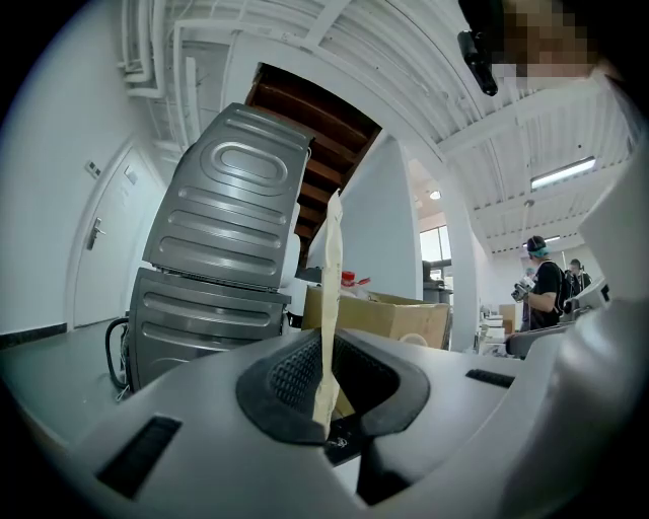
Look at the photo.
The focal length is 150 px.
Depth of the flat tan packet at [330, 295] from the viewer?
9.8 cm
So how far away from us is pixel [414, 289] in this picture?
89.3 cm
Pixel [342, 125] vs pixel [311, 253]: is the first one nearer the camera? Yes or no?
yes
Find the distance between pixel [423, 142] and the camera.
120.4 cm
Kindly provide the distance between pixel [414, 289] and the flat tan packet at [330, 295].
99.5 cm
